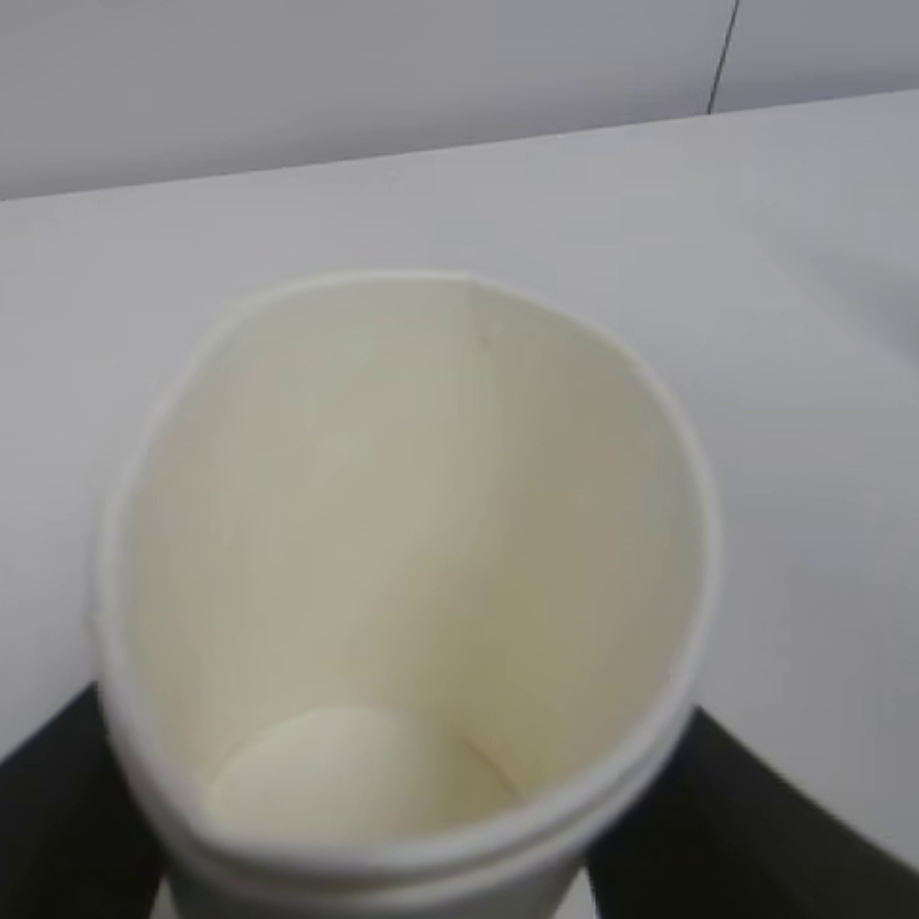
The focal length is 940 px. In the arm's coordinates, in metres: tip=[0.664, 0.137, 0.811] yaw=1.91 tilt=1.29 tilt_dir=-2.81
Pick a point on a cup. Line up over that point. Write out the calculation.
Cup: at (414, 556)
Going straight down, the gripper lands at: (375, 855)
Offset right in the picture ≈ 0.004 m
Offset up in the picture ≈ 0.026 m
Picture right, in the arm's axes = (cos(yaw), sin(yaw)) = (cos(1.91), sin(1.91)) = (-0.333, 0.943)
Picture up, in the arm's axes = (-sin(yaw), cos(yaw)) = (-0.943, -0.333)
Move = offset right × picture right + offset up × picture up = 0.004 × (-0.333, 0.943) + 0.026 × (-0.943, -0.333) = (-0.026, -0.005) m
Target = tip + move = (0.664, 0.137) + (-0.026, -0.005) = (0.638, 0.132) m
Length of the move = √((-0.026)² + (-0.005)²) = 0.026 m
Lined up before moving (within 0.02 m)? 0.026 ≥ 0.02, so no
